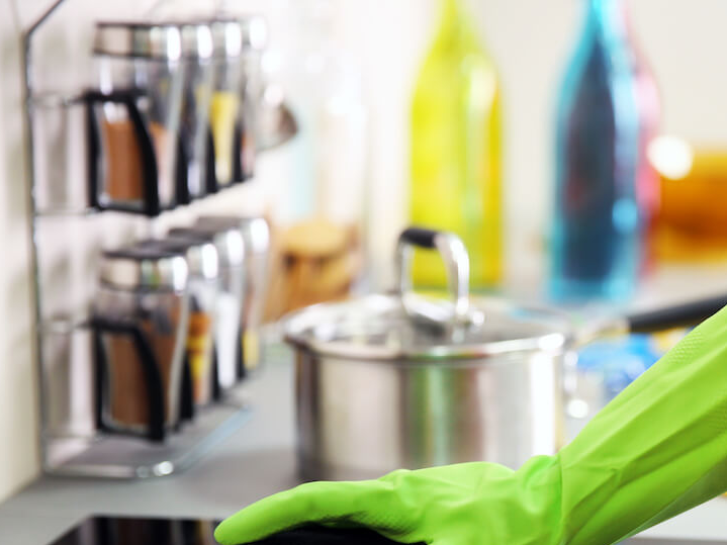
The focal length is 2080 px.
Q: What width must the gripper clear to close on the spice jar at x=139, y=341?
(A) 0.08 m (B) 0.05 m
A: B
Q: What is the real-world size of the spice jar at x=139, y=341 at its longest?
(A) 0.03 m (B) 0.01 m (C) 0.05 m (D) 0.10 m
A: D
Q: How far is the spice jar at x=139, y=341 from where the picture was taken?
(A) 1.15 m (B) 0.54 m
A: A
